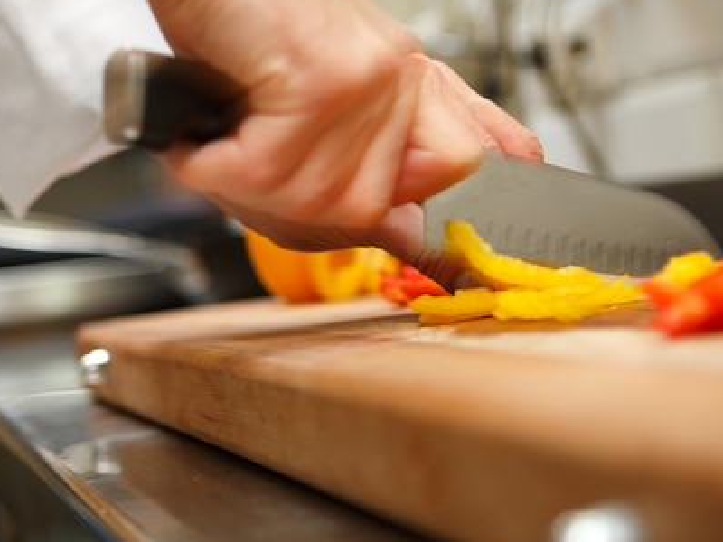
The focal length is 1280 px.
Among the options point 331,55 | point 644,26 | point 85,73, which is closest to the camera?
point 331,55

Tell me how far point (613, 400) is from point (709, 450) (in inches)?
1.9

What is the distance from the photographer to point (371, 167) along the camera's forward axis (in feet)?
1.72

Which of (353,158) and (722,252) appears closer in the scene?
(353,158)

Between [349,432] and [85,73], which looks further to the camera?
[85,73]

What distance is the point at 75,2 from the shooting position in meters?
0.76

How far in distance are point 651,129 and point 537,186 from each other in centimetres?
75

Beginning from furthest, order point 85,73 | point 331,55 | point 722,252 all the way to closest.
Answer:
point 722,252, point 85,73, point 331,55

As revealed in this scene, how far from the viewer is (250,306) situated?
1004 millimetres

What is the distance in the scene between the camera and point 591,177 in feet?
2.26

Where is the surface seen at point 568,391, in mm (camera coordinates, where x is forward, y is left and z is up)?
(348, -55, -32)

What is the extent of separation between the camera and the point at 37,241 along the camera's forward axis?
61.4 inches

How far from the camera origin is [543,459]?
0.32 meters

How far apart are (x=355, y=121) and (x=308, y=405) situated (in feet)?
0.40

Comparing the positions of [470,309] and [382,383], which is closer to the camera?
[382,383]

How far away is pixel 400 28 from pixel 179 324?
0.35 m

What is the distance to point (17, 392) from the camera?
95cm

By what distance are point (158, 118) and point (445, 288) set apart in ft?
0.66

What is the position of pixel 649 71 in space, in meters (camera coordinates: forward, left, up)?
(1.35, -0.30, 0.21)

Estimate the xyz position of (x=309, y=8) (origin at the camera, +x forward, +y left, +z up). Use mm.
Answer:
(493, 20, 102)

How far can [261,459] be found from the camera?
0.52 meters

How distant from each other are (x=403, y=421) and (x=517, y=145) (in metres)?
0.33

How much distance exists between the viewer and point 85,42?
29.6 inches
